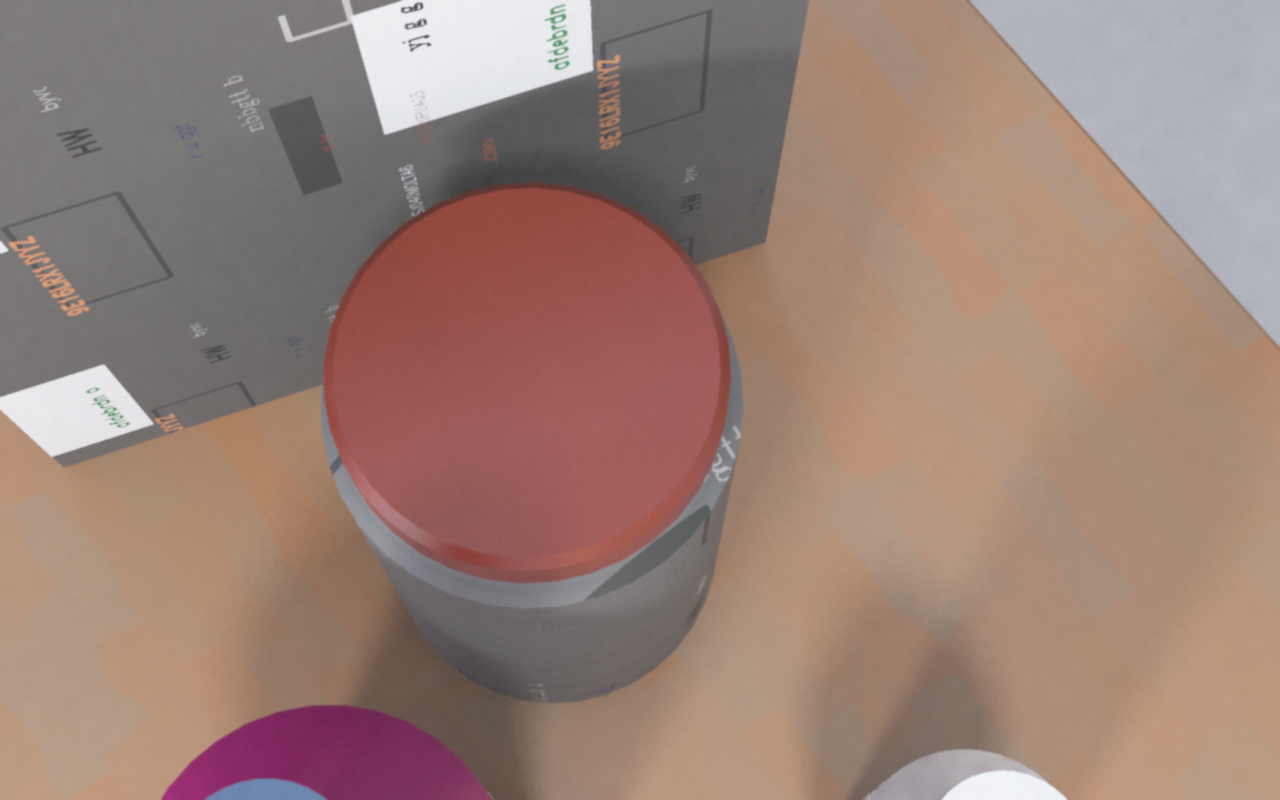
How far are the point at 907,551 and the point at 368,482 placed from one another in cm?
19.1

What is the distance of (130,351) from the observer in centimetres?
44.2

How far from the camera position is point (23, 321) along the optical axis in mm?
408

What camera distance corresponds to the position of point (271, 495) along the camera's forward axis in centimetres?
49.7

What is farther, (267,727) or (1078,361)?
(1078,361)

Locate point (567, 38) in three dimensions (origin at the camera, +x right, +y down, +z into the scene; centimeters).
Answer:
(-1.4, -6.9, 37.1)

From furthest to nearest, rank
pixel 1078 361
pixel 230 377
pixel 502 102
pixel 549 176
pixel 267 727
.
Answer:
pixel 1078 361 > pixel 230 377 > pixel 549 176 > pixel 502 102 > pixel 267 727

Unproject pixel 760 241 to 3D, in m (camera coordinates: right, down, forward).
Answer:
(0.032, -0.042, 0.515)

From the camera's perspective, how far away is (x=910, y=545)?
494 mm

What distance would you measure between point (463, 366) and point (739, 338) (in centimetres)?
17.0

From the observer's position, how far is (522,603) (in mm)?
357

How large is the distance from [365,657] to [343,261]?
0.108m

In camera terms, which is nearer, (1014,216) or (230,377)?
(230,377)

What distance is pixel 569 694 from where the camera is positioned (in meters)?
0.463

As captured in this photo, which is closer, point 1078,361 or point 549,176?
point 549,176

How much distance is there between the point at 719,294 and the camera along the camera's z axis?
51.4 cm

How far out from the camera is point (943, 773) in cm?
37.7

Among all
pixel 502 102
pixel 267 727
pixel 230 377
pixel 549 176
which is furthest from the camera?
pixel 230 377

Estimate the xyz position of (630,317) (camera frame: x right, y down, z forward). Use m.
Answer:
(-0.002, -0.015, 0.353)

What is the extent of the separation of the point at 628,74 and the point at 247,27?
0.092m

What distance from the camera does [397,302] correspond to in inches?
13.94

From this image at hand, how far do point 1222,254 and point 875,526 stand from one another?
3.659ft

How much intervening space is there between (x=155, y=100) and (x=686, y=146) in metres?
0.137
